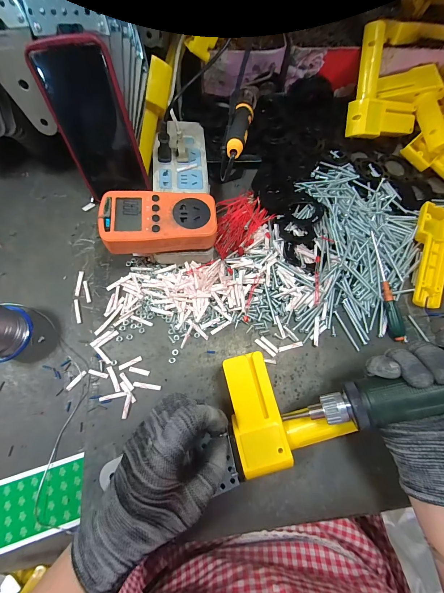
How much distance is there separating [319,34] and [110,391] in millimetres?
662

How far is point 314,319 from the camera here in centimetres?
33.9

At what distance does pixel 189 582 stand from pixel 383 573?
22.3cm

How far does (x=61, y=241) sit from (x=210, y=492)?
13.69 inches

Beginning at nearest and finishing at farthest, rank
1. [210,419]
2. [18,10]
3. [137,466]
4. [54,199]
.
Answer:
[137,466], [210,419], [18,10], [54,199]

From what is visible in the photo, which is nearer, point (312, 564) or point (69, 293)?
point (312, 564)

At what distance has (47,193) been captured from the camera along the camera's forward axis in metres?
0.39

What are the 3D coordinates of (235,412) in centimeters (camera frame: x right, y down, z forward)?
(1.4, 11.2, 25.7)

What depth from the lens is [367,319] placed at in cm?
34.9

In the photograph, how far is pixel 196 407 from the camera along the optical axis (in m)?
0.22

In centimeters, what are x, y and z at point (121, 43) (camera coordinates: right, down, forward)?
(-11.1, -27.9, 29.2)

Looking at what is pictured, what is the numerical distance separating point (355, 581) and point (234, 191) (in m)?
0.47

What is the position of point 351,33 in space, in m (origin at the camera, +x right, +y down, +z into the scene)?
(0.227, -0.462, 0.465)

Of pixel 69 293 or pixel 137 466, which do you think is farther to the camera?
pixel 69 293

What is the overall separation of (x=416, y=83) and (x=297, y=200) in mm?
287

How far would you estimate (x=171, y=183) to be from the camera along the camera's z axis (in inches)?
14.18

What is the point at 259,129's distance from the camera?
402 mm

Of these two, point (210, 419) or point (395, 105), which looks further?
point (395, 105)

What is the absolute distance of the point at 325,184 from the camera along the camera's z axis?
399 millimetres

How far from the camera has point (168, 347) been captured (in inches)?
12.67

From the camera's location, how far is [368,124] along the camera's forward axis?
41.2 centimetres

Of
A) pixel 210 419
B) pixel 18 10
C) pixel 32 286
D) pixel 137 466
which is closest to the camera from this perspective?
pixel 137 466

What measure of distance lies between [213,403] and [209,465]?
77 millimetres
